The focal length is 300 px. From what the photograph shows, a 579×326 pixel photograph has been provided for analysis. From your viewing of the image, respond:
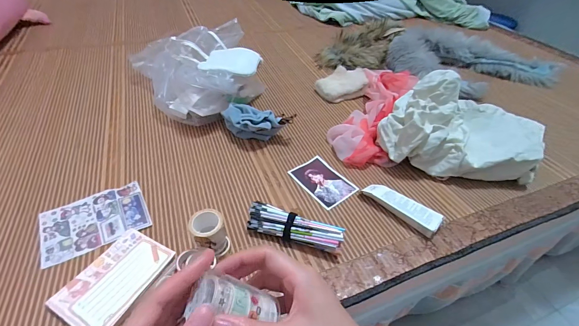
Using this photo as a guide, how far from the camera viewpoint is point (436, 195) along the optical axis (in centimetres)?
50.9

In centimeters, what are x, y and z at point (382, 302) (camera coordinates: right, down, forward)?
(15.7, 23.4, 49.8)

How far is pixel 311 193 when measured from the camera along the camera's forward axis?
1.635ft

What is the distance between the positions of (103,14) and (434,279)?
1236 mm

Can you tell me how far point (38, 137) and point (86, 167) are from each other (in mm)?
145

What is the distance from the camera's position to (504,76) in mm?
892

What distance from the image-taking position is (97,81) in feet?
2.36

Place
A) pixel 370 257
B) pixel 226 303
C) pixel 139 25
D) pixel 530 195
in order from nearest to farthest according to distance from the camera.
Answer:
pixel 226 303, pixel 370 257, pixel 530 195, pixel 139 25

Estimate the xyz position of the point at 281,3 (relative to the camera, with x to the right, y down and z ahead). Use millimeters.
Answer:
(-34, -678, 1252)

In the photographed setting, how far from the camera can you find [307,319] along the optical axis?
22.2cm

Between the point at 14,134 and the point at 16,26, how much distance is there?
0.51 m

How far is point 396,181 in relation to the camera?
539 millimetres

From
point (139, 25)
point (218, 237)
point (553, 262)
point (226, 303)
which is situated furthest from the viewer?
point (553, 262)

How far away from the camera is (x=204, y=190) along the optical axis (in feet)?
1.63

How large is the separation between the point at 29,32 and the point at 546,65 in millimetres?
1546

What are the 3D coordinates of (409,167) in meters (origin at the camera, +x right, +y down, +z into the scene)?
(0.227, 0.008, 0.558)

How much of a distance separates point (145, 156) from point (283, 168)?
0.26m

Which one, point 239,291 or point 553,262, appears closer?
point 239,291

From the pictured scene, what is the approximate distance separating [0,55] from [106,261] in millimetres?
751

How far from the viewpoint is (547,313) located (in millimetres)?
874

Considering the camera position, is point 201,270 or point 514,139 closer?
point 201,270

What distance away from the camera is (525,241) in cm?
65.4

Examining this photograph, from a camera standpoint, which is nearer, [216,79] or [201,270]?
[201,270]
